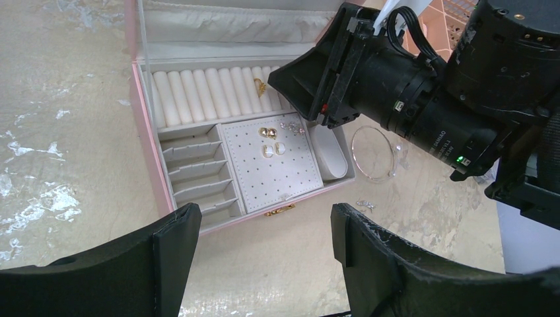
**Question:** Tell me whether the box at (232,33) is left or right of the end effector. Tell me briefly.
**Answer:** Measured against the claw, the box at (232,33) lies left.

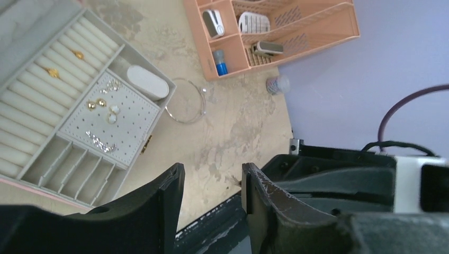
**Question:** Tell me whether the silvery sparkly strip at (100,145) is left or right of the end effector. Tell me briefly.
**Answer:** Measured against the claw, the silvery sparkly strip at (100,145) lies left.

